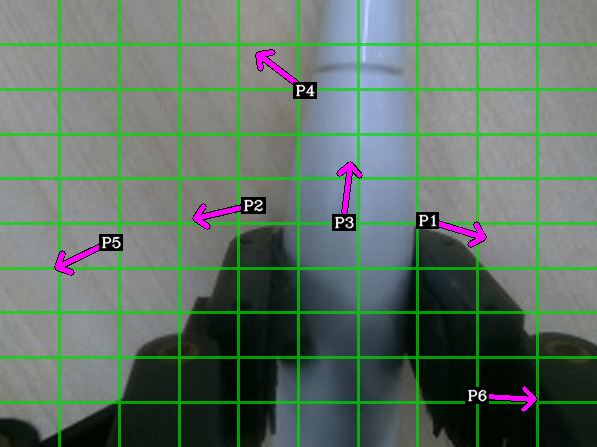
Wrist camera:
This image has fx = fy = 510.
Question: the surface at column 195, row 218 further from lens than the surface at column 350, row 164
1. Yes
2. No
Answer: 1. Yes

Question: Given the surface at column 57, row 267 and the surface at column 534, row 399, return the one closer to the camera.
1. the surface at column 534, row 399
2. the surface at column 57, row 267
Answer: 1. the surface at column 534, row 399

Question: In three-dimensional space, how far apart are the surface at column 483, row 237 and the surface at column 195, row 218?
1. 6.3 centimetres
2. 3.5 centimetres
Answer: 1. 6.3 centimetres

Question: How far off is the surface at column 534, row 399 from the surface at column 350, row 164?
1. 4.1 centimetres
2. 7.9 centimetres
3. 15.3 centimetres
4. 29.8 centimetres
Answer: 1. 4.1 centimetres

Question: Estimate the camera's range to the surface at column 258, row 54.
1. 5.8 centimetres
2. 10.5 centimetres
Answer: 2. 10.5 centimetres

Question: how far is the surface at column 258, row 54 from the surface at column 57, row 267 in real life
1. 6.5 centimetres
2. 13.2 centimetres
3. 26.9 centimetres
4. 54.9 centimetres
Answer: 1. 6.5 centimetres

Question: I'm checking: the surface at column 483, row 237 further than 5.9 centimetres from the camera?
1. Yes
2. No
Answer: 1. Yes

